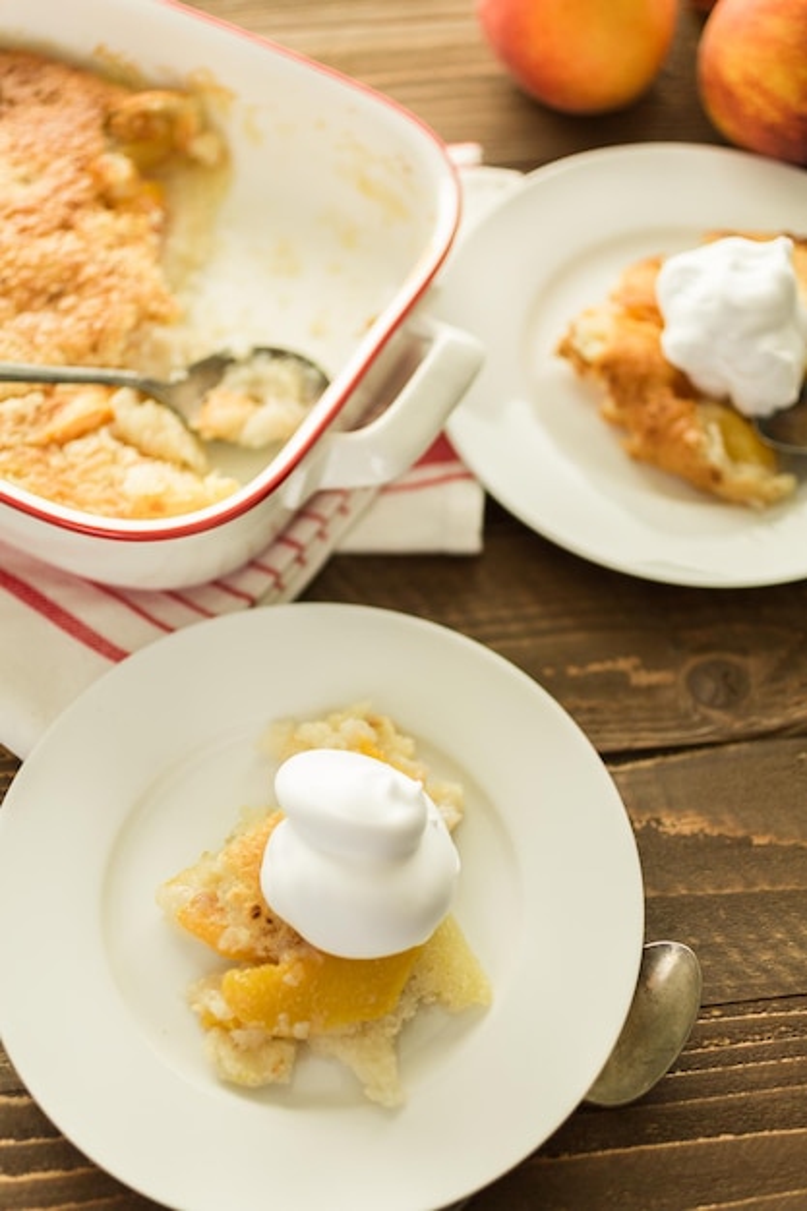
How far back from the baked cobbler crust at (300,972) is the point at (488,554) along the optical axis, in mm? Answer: 127 mm
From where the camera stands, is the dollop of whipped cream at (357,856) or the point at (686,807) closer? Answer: The dollop of whipped cream at (357,856)
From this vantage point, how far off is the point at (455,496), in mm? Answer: 761 mm
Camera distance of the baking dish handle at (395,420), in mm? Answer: 695 mm
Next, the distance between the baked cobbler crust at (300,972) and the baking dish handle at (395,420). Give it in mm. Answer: 190 mm
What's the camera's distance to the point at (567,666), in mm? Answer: 749 mm
